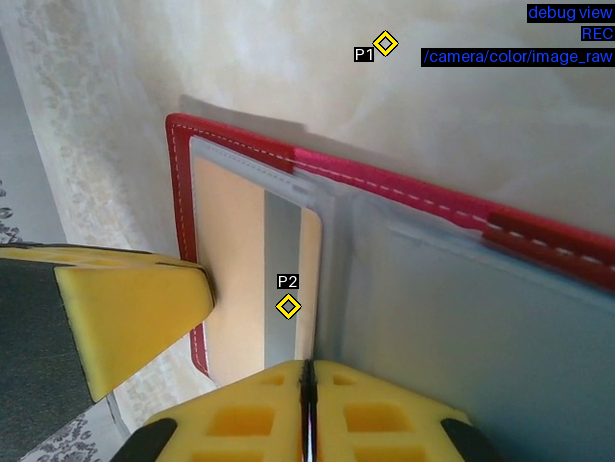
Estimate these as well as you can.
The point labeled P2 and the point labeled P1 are 0.06 m apart.
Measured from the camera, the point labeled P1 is 0.06 m away.
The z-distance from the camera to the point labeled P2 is 0.10 m.
